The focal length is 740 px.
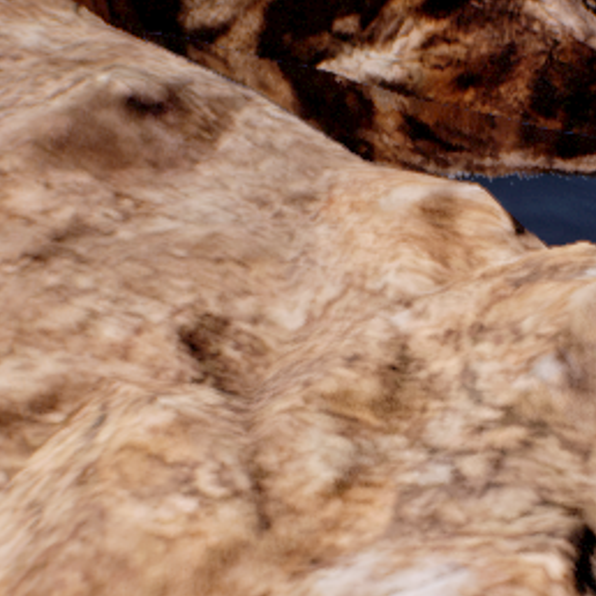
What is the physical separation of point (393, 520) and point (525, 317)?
2881 millimetres

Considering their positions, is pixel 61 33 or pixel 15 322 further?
pixel 61 33

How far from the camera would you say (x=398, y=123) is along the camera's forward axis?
112ft

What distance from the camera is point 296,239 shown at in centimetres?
985

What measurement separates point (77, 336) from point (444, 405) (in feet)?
12.9

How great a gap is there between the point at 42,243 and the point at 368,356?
4080 millimetres

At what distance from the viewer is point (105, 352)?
321 inches

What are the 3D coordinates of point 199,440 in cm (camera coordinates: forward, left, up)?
(652, 79, -123)

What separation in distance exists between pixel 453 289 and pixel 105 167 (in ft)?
15.4

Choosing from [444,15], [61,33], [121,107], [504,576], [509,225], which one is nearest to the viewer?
[504,576]

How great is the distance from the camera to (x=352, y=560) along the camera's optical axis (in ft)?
17.1

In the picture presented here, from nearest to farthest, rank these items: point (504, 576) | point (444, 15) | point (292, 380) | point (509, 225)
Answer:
point (504, 576) < point (292, 380) < point (509, 225) < point (444, 15)

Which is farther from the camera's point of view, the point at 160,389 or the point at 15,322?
the point at 15,322

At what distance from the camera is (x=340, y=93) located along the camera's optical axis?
36.7 metres

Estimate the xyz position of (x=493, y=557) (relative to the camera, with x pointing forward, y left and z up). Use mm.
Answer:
(4775, -1333, -1786)

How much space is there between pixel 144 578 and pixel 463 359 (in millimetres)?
3570

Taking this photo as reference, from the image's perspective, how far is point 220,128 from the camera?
11.2 metres

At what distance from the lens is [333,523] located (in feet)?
18.7

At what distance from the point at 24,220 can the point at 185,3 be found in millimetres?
33971

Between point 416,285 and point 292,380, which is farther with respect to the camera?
point 416,285

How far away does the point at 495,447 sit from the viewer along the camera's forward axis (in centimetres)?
604

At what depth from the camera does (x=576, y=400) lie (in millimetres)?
6315

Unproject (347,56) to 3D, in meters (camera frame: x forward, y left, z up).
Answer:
(38.96, -2.83, 11.82)
